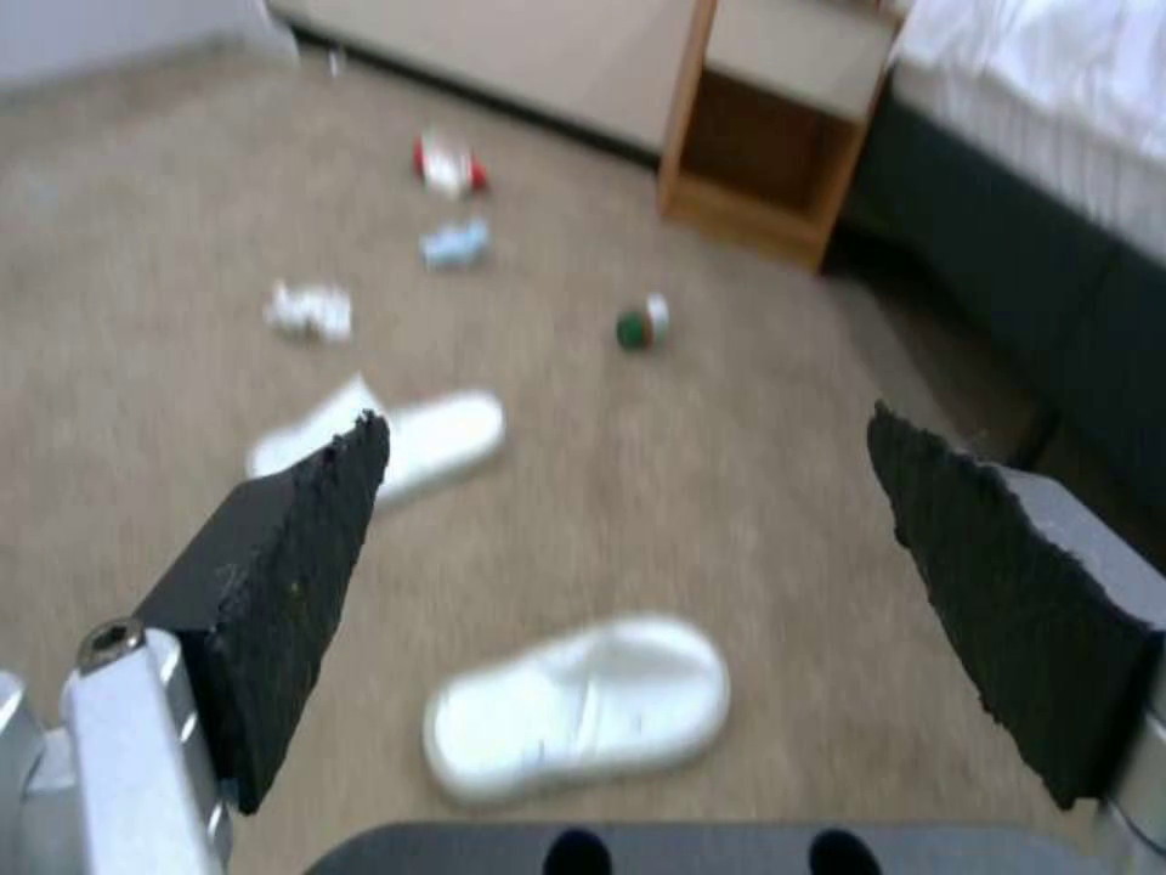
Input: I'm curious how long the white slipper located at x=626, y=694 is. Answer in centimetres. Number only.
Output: 26.1
